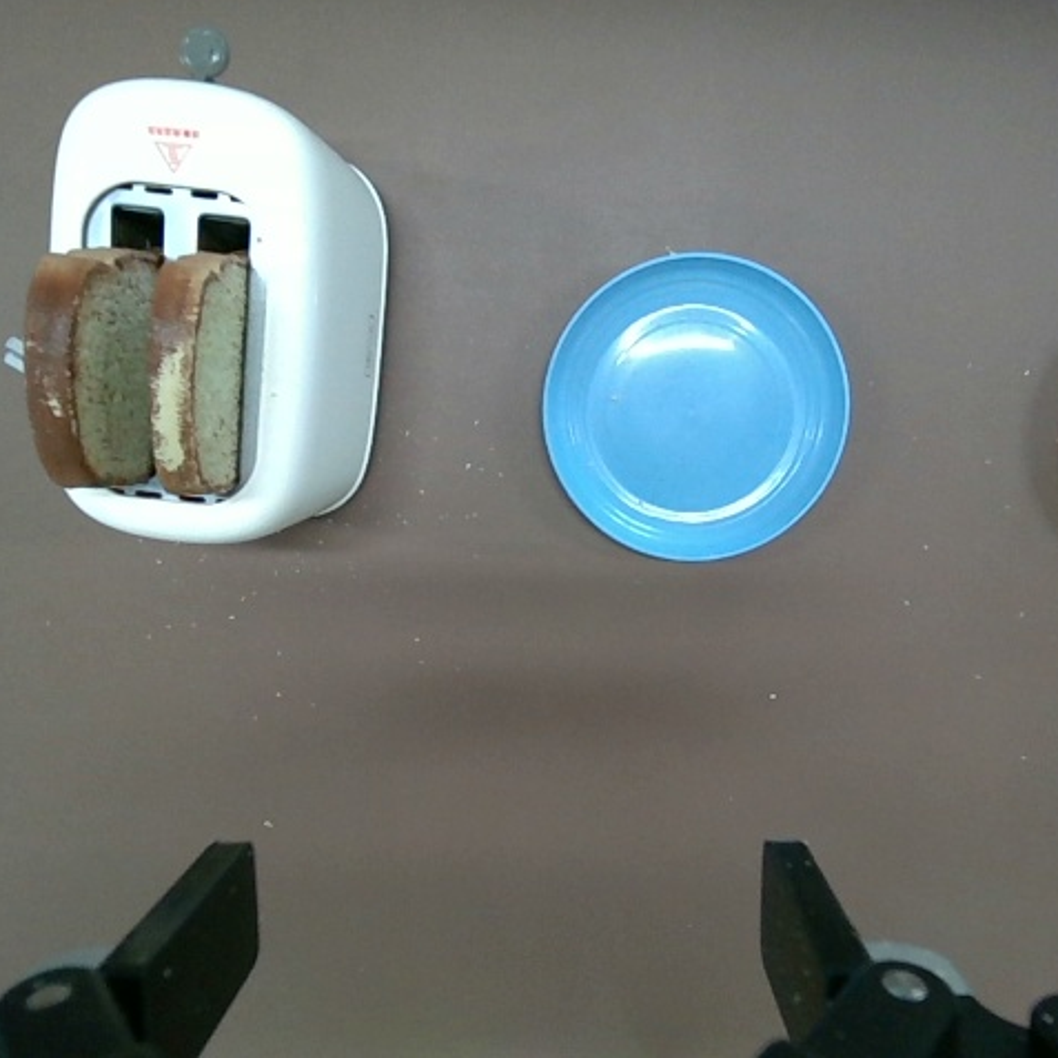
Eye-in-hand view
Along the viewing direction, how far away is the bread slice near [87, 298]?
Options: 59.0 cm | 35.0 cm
35.0 cm
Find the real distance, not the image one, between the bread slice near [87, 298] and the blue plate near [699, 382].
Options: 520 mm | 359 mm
359 mm
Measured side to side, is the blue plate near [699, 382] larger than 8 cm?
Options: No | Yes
Yes
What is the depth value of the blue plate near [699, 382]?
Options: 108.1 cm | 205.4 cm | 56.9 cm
56.9 cm
